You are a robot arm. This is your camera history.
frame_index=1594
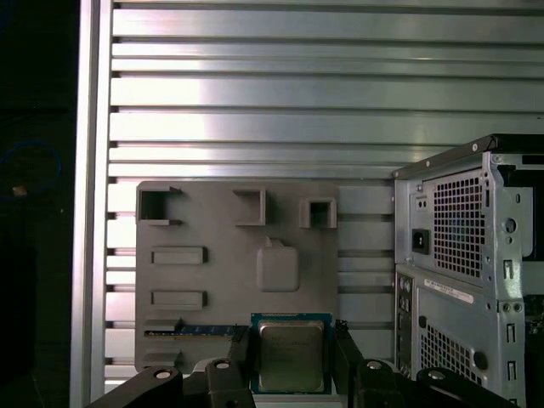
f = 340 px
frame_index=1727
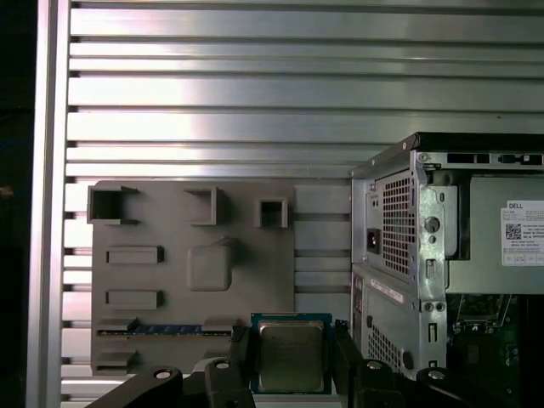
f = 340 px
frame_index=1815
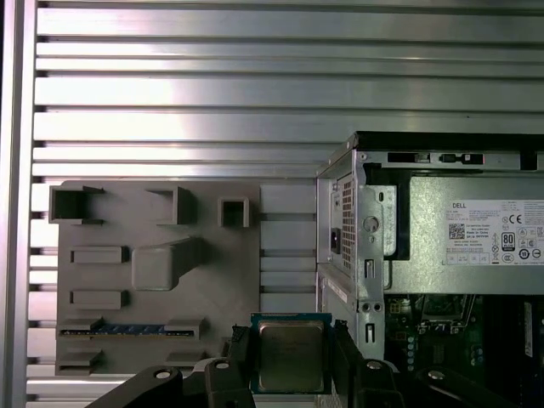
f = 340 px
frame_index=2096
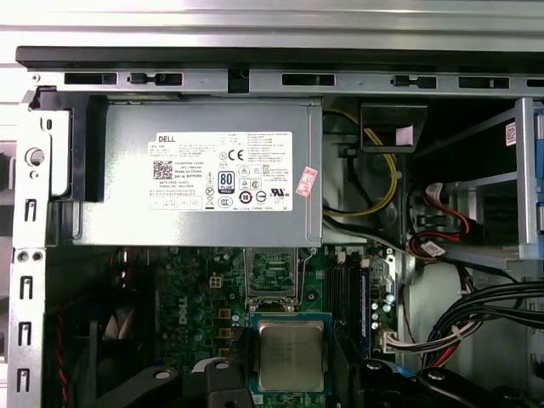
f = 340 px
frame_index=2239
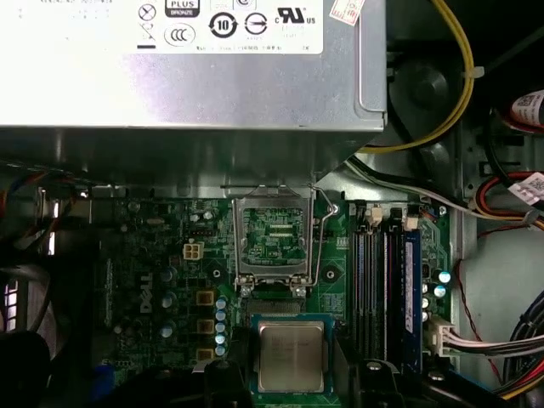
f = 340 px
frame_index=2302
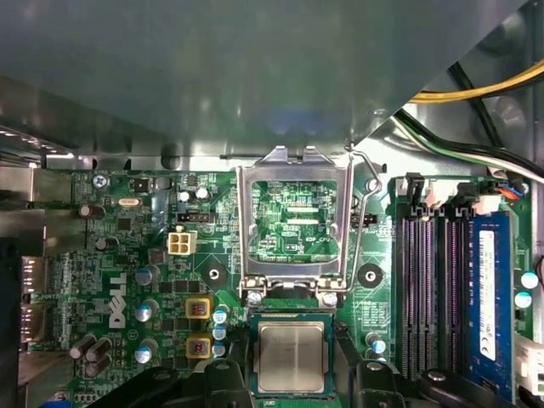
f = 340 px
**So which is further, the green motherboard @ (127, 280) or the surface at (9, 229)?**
the green motherboard @ (127, 280)

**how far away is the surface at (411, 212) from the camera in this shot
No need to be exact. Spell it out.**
one hundred fifty-three millimetres

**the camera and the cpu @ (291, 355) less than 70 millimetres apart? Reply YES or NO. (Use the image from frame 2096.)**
NO

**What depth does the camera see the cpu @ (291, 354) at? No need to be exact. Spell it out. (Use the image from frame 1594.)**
one hundred forty-nine millimetres

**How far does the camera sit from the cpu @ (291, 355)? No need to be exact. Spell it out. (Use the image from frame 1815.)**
one hundred forty-seven millimetres

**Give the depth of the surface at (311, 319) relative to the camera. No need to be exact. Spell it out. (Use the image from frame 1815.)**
one hundred fifty-one millimetres

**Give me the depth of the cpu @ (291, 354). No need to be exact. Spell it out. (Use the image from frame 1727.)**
one hundred forty-seven millimetres

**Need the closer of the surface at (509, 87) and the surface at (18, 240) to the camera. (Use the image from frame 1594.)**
the surface at (509, 87)

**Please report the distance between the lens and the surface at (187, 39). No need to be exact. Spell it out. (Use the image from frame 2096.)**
one hundred sixty-eight millimetres

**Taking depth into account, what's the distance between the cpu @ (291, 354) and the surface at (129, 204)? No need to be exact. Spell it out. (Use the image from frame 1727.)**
two hundred eighty-two millimetres

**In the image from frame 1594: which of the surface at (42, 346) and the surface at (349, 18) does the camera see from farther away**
the surface at (42, 346)

